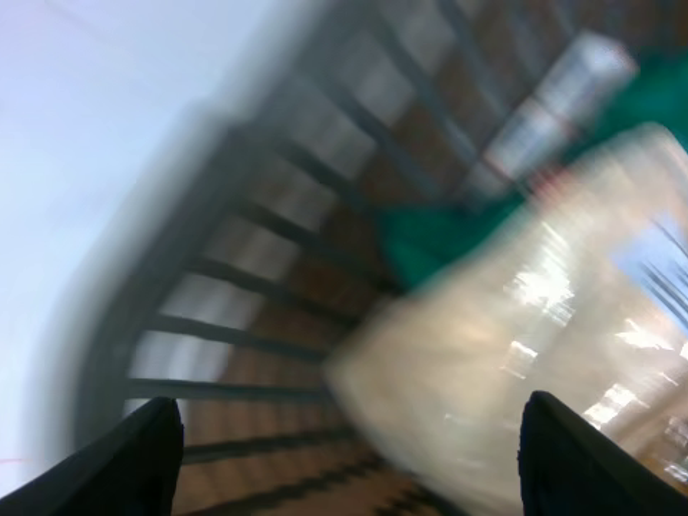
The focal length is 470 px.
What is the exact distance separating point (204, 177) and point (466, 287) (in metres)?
0.15

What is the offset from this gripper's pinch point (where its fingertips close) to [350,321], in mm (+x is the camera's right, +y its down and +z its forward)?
(9, 7, 206)

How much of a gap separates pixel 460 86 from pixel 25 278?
33.0cm

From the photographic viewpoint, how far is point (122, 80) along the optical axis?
1.023 ft

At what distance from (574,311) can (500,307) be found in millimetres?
34

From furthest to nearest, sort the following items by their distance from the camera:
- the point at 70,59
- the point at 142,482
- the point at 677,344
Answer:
the point at 70,59 → the point at 677,344 → the point at 142,482

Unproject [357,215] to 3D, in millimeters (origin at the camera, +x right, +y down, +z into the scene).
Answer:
(8, -25, 281)

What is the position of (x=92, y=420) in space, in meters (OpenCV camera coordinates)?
(-0.125, 0.081, 0.224)

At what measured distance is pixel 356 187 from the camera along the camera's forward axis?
0.28 metres

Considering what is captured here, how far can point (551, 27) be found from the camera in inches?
12.08

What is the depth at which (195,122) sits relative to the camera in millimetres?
322

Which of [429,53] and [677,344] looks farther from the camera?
[429,53]

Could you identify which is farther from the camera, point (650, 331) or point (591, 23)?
point (591, 23)

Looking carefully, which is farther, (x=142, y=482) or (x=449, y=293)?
(x=449, y=293)

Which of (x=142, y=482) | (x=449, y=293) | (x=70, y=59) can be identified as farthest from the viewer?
(x=70, y=59)

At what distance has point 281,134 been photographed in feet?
0.76

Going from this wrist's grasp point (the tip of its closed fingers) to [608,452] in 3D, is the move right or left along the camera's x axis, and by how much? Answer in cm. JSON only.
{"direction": "right", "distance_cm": 4.4}

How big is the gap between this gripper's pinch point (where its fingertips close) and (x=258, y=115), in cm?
16.2

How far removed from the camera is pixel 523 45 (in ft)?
1.00

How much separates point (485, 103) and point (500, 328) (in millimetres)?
156

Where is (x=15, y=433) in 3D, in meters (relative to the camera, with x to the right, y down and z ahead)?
(-0.254, 0.136, 0.343)

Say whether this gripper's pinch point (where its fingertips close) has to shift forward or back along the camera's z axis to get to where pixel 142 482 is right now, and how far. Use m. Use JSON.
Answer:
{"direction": "back", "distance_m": 0.021}

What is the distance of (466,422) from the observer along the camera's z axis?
249mm

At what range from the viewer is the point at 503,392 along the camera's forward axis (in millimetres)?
242

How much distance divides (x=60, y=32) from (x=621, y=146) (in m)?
0.34

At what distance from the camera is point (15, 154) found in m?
0.30

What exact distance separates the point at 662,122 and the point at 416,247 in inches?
5.61
